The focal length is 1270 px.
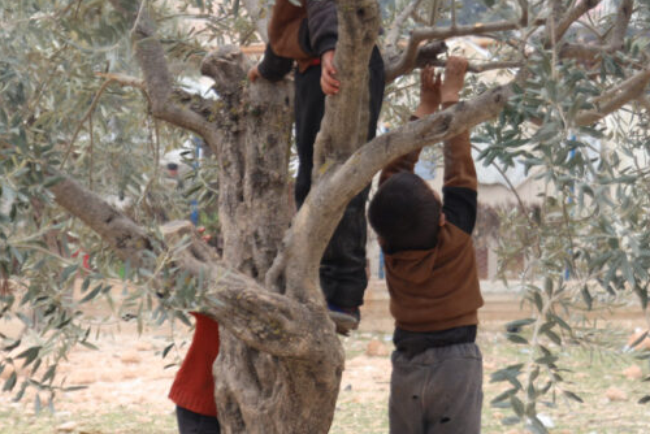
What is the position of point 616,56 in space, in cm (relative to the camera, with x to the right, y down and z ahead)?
(88, -48, 385)

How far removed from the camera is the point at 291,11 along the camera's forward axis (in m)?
4.24

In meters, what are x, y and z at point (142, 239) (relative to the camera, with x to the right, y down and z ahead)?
(-0.58, 0.07, 4.02)

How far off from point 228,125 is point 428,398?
4.06 feet

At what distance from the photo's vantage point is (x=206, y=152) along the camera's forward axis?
5.48 metres

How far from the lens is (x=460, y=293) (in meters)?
4.65

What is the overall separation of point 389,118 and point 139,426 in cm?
675

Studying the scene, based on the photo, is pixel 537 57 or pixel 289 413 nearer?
pixel 537 57

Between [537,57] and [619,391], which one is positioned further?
[619,391]

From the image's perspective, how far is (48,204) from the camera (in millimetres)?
3517

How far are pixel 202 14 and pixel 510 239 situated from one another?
64.4 inches

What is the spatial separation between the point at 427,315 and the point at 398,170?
0.54 m

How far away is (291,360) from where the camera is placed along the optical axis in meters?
4.31

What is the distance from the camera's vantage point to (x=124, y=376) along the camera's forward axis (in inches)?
579

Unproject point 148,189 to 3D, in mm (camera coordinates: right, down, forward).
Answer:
(-647, -103, 4631)

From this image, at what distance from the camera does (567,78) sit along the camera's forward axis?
10.0 feet

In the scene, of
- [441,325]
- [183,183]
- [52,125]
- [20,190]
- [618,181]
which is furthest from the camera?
[183,183]

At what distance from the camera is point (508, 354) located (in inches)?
603

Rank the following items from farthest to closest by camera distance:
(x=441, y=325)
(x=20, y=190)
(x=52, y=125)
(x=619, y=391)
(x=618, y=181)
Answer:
(x=619, y=391) → (x=441, y=325) → (x=52, y=125) → (x=20, y=190) → (x=618, y=181)

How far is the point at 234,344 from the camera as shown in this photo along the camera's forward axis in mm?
4434

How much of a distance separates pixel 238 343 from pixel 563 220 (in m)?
1.30

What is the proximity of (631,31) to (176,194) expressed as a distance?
97.5 inches

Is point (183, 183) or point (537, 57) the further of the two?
point (183, 183)
